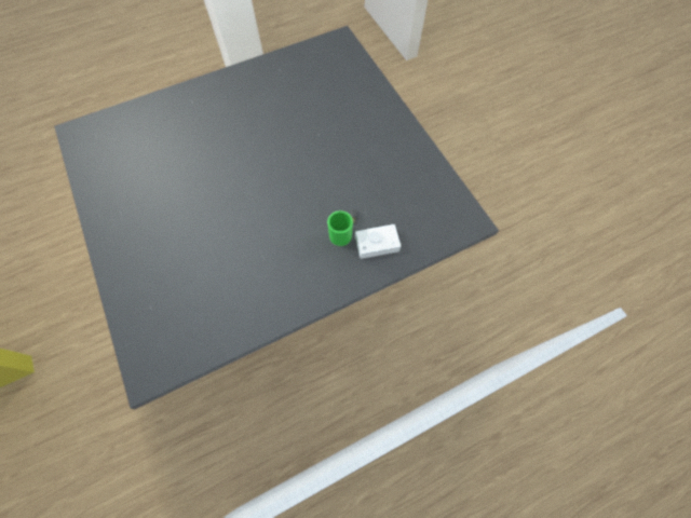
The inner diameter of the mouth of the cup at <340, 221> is 5.9 centimeters.
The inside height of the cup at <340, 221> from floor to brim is 8.0 centimeters.
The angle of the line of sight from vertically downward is 24°.
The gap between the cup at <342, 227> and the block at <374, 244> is 1.0 centimeters.
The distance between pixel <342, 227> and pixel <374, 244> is 11.3 centimeters.
